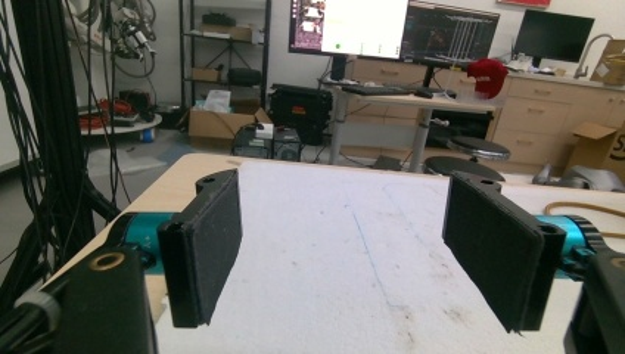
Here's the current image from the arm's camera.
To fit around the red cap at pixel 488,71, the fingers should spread 19.3 cm.
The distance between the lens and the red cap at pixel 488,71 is 159.9 cm.
